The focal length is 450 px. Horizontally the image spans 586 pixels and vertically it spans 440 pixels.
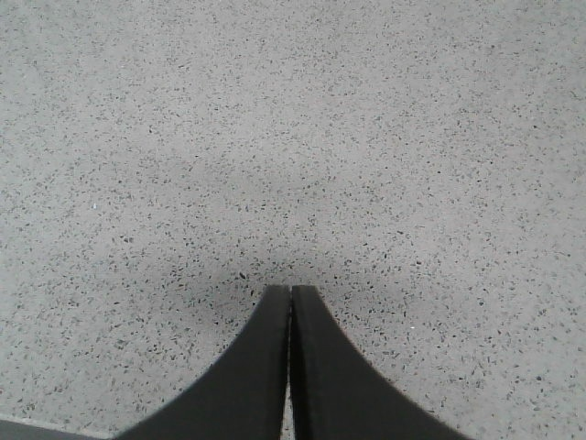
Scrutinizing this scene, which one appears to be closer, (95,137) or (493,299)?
(493,299)

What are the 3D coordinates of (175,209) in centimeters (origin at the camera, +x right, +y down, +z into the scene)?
(-8.2, 0.0, 32.4)

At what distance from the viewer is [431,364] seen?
0.274 meters

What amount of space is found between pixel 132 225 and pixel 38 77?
0.556 feet

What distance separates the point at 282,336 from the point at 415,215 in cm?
24.9

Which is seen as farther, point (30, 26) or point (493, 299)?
point (30, 26)

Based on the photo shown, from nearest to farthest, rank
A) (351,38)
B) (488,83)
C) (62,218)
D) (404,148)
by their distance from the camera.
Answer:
(62,218), (404,148), (488,83), (351,38)

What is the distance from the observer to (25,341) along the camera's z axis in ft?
0.928

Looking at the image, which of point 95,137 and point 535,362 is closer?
point 535,362

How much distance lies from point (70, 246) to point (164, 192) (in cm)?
7.3

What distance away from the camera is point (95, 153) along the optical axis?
1.137 ft

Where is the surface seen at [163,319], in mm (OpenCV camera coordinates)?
(-81, 70, 288)

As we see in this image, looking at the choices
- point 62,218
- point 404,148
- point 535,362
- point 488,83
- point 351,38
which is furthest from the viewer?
point 351,38

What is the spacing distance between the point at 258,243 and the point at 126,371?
4.45 inches

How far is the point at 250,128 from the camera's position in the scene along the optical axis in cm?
35.6

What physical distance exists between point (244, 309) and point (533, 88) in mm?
293

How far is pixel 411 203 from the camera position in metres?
0.325

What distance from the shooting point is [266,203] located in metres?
0.326

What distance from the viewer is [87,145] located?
0.350 m

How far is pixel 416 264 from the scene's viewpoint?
303 millimetres

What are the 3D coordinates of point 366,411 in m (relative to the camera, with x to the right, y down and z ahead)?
(0.011, 0.028, 0.064)

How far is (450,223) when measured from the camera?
0.317 m

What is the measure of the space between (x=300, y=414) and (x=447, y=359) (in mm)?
216
